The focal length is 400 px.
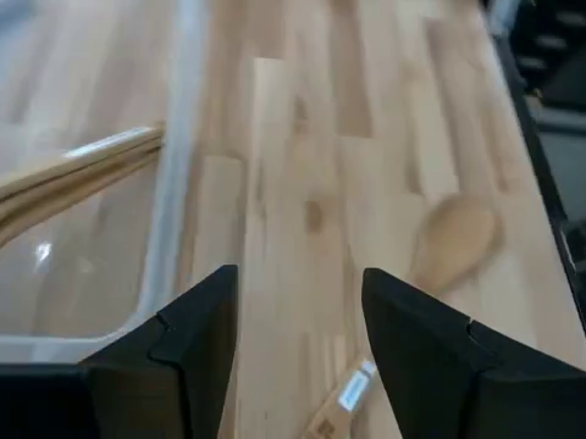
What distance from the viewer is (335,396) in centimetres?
30.4

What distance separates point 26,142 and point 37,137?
1.1 centimetres

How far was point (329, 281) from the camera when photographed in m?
0.355

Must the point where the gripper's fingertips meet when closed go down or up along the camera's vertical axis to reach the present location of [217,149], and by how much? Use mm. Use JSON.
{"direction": "up", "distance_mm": 91}

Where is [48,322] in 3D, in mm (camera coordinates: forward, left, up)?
(293, 191, -80)

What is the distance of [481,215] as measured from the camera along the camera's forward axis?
412 millimetres

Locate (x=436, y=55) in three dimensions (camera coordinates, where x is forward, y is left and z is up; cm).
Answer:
(52.0, -18.3, 21.1)

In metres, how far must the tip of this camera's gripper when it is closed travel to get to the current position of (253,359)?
0.224

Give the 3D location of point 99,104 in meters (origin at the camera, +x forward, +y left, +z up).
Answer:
(0.392, 0.199, 0.118)

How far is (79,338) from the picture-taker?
292 millimetres

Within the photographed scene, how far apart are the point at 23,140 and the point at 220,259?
8.72 inches

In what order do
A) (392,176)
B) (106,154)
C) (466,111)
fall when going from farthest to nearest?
(466,111)
(392,176)
(106,154)

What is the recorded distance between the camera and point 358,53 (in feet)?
1.626

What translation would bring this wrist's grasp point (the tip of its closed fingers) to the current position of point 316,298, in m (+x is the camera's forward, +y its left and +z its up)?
(0.236, -0.018, -0.048)

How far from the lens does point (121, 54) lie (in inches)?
16.79

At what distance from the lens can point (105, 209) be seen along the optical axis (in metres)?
0.343

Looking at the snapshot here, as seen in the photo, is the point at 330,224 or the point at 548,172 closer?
the point at 330,224

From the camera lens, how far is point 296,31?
1.622 ft

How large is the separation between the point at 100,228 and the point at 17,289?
0.260ft

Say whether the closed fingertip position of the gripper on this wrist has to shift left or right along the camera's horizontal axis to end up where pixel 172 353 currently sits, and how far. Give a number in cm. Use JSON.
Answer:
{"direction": "left", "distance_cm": 2.1}

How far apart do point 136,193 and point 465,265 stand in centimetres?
31.5

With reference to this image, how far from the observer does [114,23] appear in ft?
1.459

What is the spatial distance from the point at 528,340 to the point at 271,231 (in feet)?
0.824

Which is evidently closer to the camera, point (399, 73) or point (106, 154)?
point (106, 154)

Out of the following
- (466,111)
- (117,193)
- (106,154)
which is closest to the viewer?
(106,154)

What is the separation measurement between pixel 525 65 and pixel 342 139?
495 mm

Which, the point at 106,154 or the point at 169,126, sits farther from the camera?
the point at 169,126
